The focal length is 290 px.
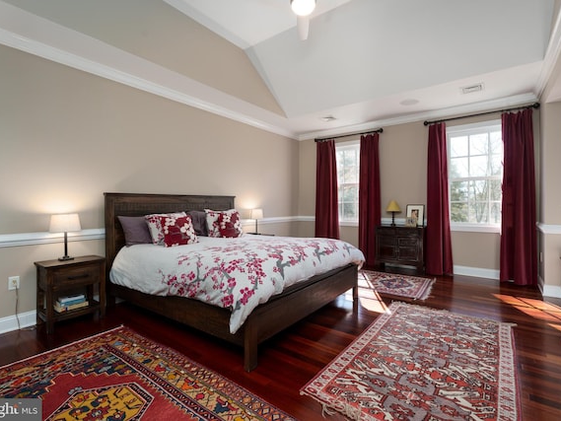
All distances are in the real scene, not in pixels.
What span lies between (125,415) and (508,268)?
4736mm

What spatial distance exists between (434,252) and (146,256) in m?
4.11

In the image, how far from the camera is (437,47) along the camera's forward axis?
3.21m

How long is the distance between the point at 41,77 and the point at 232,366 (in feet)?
10.3

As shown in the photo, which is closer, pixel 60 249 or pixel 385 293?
pixel 60 249

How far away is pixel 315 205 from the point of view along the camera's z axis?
6007mm

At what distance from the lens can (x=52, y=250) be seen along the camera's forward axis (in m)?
2.92

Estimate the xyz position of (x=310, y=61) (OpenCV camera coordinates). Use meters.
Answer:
(0.40, -1.98, 3.83)

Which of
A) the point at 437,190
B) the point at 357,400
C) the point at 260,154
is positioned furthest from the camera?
the point at 260,154

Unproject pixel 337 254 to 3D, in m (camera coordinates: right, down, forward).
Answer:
(0.60, 0.46, 2.97)

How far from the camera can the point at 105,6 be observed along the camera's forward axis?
8.53 ft

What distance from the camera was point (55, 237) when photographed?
9.60 feet

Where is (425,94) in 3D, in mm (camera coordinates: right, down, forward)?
(1999, -1600, 3910)

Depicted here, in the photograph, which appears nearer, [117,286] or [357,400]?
[357,400]

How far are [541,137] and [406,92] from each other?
187 centimetres

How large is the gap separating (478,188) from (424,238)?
1.12 meters

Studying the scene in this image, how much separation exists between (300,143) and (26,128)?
4666mm

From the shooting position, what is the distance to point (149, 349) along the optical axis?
2262 millimetres

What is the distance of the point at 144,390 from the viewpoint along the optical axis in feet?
5.77

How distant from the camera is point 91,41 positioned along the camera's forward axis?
2745 millimetres

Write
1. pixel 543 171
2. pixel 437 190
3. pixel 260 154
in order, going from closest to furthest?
pixel 543 171 → pixel 437 190 → pixel 260 154

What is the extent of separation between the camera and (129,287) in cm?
290
